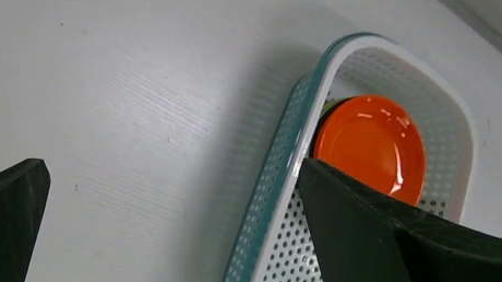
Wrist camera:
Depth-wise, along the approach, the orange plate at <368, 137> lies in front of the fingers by 20.5 cm.
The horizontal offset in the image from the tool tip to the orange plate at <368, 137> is 20.9 cm to the right.
